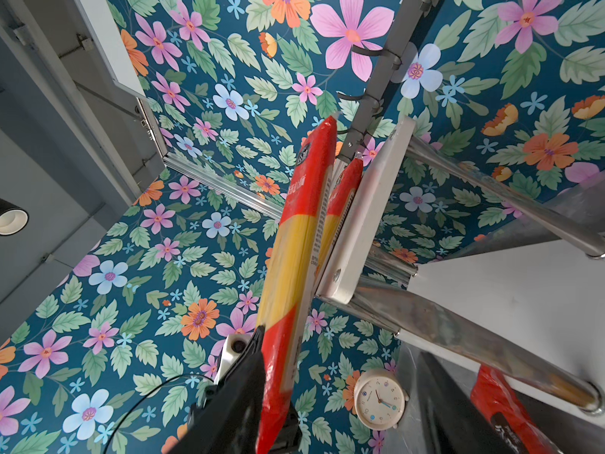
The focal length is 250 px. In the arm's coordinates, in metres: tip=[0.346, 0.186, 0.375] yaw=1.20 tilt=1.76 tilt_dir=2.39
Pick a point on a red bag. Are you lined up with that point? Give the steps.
Red bag: pixel (496, 402)
Going straight down, the gripper lands: right of the image
Gap right in the image ≈ -0.067 m
Gap up in the image ≈ 0.223 m
Image right, in the arm's axes = (cos(yaw), sin(yaw)) = (cos(1.20), sin(1.20)) = (0.362, 0.932)
Image up, in the arm's axes = (-sin(yaw), cos(yaw)) = (-0.932, 0.362)
Move = gap right × image right + gap up × image up = -0.067 × (0.362, 0.932) + 0.223 × (-0.932, 0.362) = (-0.232, 0.018) m
Target = tip + move = (0.346, 0.186) + (-0.232, 0.018) = (0.114, 0.204) m
Length of the move = √((-0.232)² + 0.018²) = 0.233 m
Lined up (within 0.02 m)? 0.233 ≥ 0.02, so no
